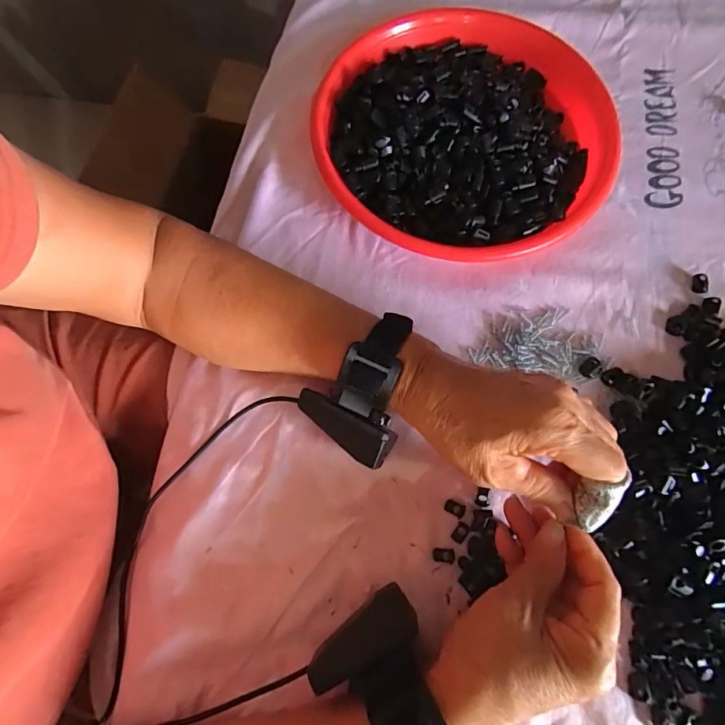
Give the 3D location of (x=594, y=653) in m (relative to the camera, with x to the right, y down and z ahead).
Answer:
(0.119, 0.149, 0.227)

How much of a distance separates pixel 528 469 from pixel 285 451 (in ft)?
0.551

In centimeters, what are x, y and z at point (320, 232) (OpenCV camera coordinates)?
(-3.6, -11.1, 37.7)

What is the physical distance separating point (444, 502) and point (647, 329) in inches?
8.44

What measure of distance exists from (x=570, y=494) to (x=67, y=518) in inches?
12.24

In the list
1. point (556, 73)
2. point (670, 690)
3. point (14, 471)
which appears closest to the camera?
point (14, 471)

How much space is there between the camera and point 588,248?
1.224 feet

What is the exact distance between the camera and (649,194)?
38.7 centimetres

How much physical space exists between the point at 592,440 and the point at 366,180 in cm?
25.9

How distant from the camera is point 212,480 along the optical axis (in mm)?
323

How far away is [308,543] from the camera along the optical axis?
1.021 feet

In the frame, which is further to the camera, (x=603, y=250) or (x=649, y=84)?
(x=649, y=84)

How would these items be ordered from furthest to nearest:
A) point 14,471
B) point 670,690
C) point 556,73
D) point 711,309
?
1. point 556,73
2. point 711,309
3. point 670,690
4. point 14,471

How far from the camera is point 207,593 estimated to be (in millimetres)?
297

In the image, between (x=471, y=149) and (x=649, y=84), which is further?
(x=649, y=84)

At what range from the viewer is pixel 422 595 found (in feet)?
0.989

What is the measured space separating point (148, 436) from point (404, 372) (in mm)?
227

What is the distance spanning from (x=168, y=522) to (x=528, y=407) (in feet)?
0.848

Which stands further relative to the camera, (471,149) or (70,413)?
(471,149)

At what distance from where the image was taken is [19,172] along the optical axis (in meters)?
0.219

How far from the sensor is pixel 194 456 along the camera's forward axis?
1.073 feet

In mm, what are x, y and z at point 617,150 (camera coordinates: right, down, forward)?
(209, -174, 365)

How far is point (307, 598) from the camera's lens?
0.975 ft
